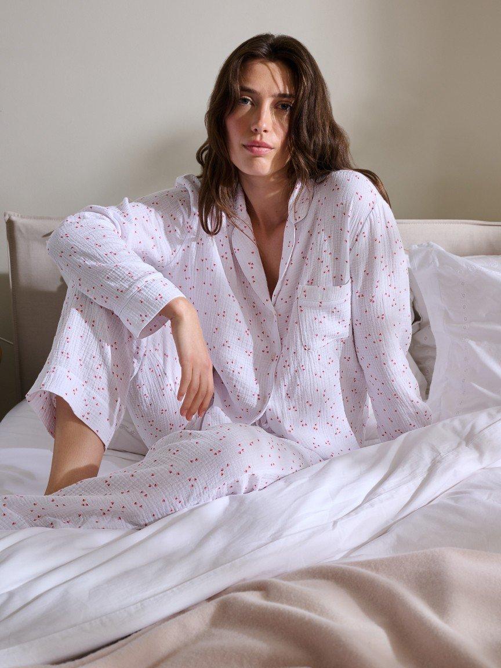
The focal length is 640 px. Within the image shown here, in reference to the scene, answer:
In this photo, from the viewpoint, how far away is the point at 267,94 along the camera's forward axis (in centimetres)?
130

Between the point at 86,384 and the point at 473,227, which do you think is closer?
the point at 86,384

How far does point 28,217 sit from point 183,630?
1.41 m

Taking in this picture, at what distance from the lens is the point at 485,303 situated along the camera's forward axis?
1.48 metres

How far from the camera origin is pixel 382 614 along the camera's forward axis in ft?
2.01

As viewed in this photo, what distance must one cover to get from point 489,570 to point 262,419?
72cm

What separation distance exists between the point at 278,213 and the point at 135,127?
0.79 meters

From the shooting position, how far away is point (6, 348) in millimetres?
2090

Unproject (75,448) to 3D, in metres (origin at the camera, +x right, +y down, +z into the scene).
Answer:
(-0.30, 0.20, 1.11)

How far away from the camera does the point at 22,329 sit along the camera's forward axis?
1.84 metres

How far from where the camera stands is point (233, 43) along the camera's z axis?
1961 mm

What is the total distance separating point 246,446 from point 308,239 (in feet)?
1.71

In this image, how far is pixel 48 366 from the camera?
1.13m

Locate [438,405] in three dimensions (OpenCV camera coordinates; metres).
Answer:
(0.43, 0.16, 1.46)

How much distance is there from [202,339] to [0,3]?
1.32 meters

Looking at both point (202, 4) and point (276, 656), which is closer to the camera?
point (276, 656)

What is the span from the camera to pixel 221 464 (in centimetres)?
95

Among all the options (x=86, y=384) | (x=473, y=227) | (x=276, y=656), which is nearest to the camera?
(x=276, y=656)

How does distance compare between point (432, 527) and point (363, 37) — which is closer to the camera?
point (432, 527)

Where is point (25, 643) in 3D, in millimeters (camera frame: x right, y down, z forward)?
(-230, 317, 654)

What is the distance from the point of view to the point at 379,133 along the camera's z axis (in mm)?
2139

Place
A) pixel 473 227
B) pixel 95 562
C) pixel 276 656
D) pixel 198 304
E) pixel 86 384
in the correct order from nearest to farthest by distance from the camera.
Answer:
pixel 276 656
pixel 95 562
pixel 86 384
pixel 198 304
pixel 473 227

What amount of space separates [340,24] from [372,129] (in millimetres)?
341
